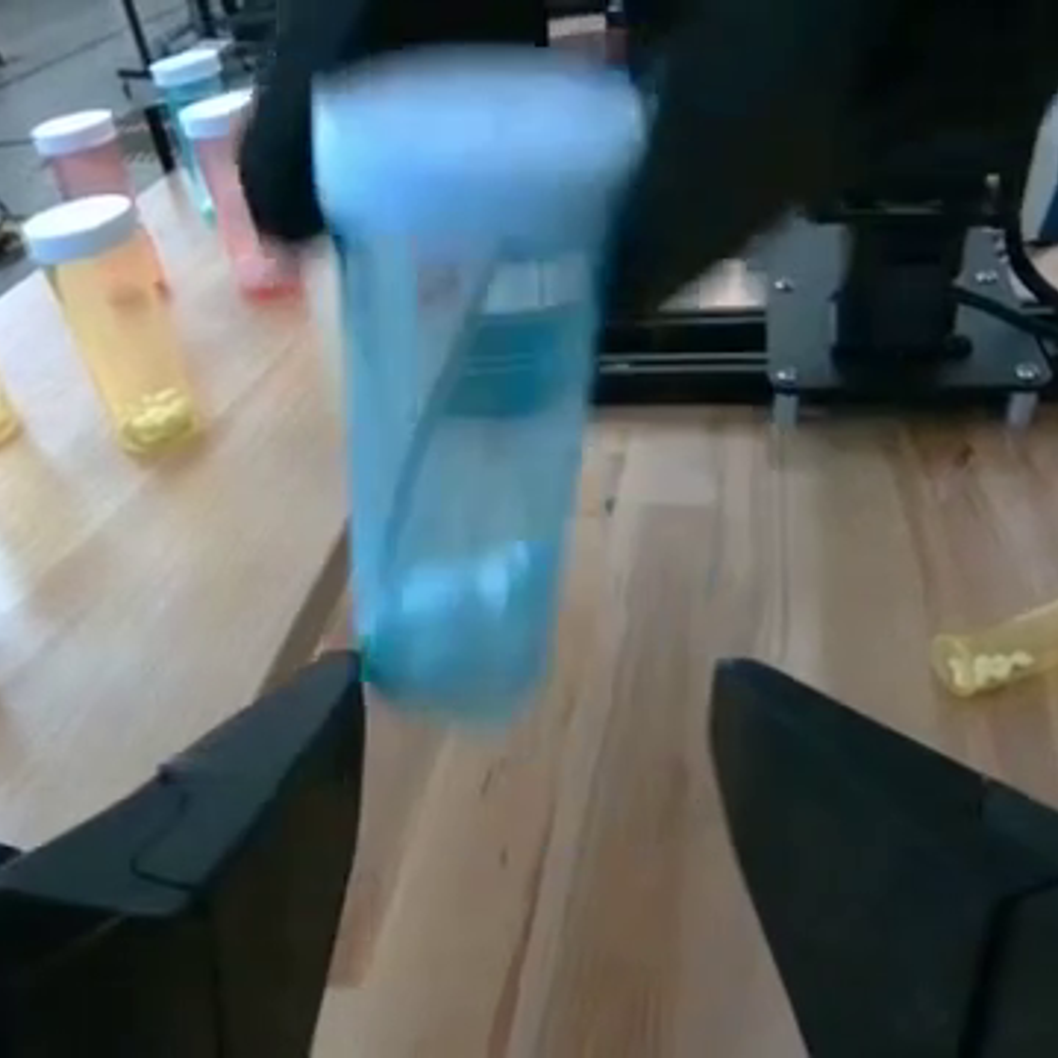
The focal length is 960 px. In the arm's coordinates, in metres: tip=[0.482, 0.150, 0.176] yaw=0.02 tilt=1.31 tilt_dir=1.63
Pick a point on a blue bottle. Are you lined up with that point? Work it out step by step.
Blue bottle: pixel (474, 136)
Where the gripper would land, going straight down: (558, 702)
Gap right in the picture ≈ 0.001 m
Gap up in the picture ≈ 0.005 m
Picture right, in the arm's axes = (cos(yaw), sin(yaw)) = (cos(0.02), sin(0.02)) = (1.000, 0.020)
Picture up, in the arm's axes = (-sin(yaw), cos(yaw)) = (-0.020, 1.000)
Move = gap right × picture right + gap up × picture up = 0.001 × (1.000, 0.020) + 0.005 × (-0.020, 1.000) = (0.001, 0.005) m
Target = tip + move = (0.482, 0.150) + (0.001, 0.005) = (0.483, 0.155) m
Distance to move = √(0.001² + 0.005²) = 0.005 m
Lined up (within 0.02 m)? 0.005 < 0.02, so yes
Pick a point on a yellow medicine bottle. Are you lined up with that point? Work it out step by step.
Yellow medicine bottle: pixel (89, 239)
Where the gripper would land, going straight down: (558, 702)
Gap right in the picture ≈ -0.094 m
Gap up in the picture ≈ 0.139 m
Picture right, in the arm's axes = (cos(yaw), sin(yaw)) = (cos(0.02), sin(0.02)) = (1.000, 0.020)
Picture up, in the arm's axes = (-sin(yaw), cos(yaw)) = (-0.020, 1.000)
Move = gap right × picture right + gap up × picture up = -0.094 × (1.000, 0.020) + 0.139 × (-0.020, 1.000) = (-0.097, 0.137) m
Target = tip + move = (0.482, 0.150) + (-0.097, 0.137) = (0.385, 0.287) m
Distance to move = √((-0.097)² + 0.137²) = 0.168 m
Lined up (within 0.02 m)? 0.168 ≥ 0.02, so no
